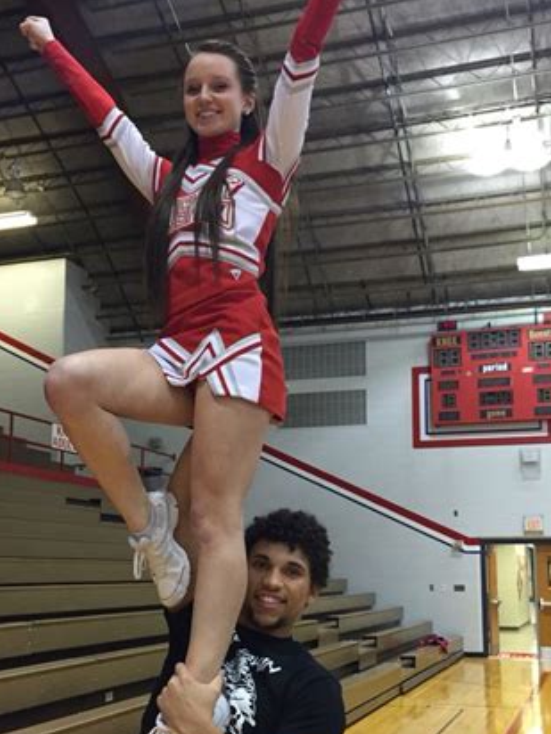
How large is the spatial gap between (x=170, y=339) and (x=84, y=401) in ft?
0.57

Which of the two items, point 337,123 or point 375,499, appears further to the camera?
point 375,499

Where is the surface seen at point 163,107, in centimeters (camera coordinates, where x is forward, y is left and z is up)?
(1016, 131, 301)

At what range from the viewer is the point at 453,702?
8187mm

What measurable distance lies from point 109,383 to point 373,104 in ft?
30.9

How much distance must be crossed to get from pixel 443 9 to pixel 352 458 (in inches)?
245

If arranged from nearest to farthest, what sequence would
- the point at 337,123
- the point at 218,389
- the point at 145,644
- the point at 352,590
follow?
the point at 218,389 < the point at 145,644 < the point at 337,123 < the point at 352,590

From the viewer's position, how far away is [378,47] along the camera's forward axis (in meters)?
9.25

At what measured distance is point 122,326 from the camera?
43.8 feet

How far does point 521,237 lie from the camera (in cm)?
1156

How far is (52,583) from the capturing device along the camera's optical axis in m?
6.37

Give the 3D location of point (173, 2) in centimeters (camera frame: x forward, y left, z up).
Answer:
(918, 106, 378)

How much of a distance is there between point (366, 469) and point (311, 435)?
99 centimetres

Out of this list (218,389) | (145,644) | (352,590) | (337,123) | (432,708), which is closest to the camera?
(218,389)

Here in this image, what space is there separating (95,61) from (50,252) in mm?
3421

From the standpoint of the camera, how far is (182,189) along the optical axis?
4.48 feet

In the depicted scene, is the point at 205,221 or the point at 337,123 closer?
the point at 205,221

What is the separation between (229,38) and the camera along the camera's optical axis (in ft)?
31.3

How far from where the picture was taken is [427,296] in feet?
41.3

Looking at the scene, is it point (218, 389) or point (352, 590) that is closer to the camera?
point (218, 389)

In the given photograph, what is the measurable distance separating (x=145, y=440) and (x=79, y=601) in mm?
6946

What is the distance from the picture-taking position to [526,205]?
438 inches

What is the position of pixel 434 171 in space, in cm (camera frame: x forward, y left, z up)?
(1073, -195, 239)
